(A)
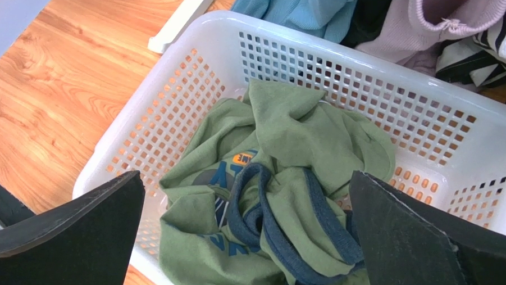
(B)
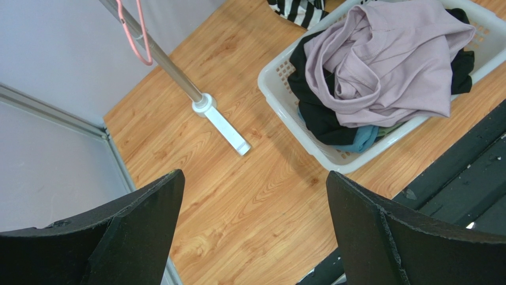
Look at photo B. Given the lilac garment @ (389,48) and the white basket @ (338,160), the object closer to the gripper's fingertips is the white basket.
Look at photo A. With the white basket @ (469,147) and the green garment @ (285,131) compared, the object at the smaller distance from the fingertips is the green garment.
